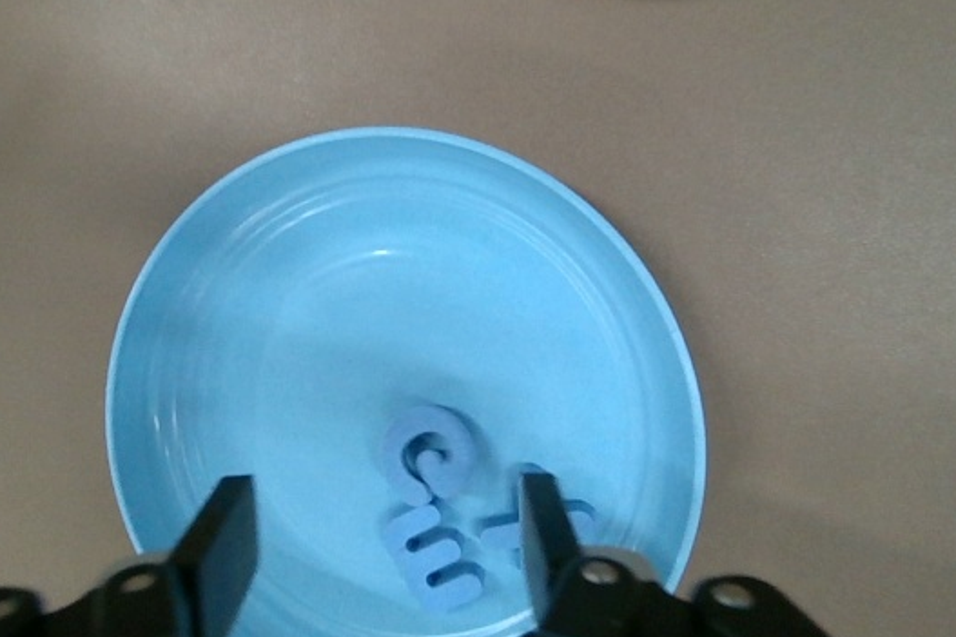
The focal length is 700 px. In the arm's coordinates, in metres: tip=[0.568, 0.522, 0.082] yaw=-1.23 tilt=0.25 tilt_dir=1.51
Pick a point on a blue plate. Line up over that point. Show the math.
Blue plate: at (214, 334)
Going straight down, the gripper lands at: (448, 422)
Gap right in the picture ≈ -0.082 m
Gap up in the picture ≈ 0.028 m
Picture right, in the arm's axes = (cos(yaw), sin(yaw)) = (cos(-1.23), sin(-1.23)) = (0.334, -0.942)
Picture up, in the arm's axes = (-sin(yaw), cos(yaw)) = (0.942, 0.334)
Move = gap right · picture right + gap up · picture up = -0.082 · (0.334, -0.942) + 0.028 · (0.942, 0.334) = (-0.001, 0.087) m
Goal = tip + move = (0.568, 0.522) + (-0.001, 0.087) = (0.567, 0.609) m
Length of the move = √((-0.001)² + 0.087²) = 0.087 m
Already lined up (within 0.02 m)? 0.087 ≥ 0.02, so no
